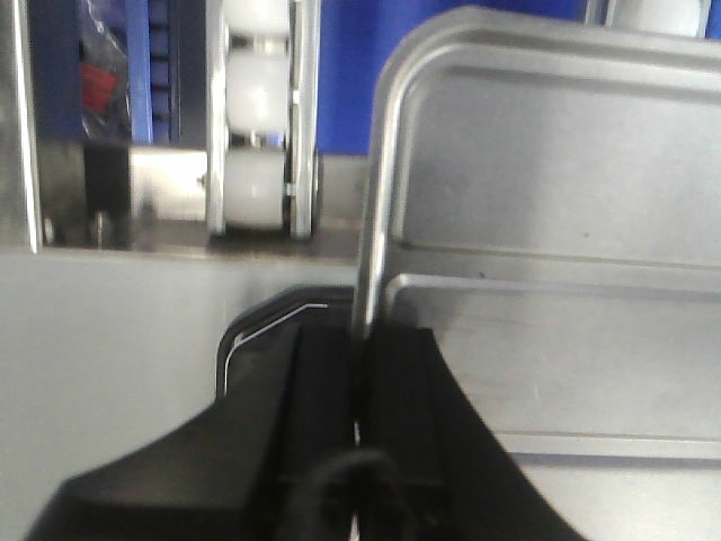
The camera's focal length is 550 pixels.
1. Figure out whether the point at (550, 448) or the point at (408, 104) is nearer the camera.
The point at (408, 104)
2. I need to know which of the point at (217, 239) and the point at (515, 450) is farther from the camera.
The point at (217, 239)
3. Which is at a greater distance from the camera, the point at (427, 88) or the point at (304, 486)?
The point at (427, 88)
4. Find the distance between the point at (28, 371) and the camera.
0.905 meters
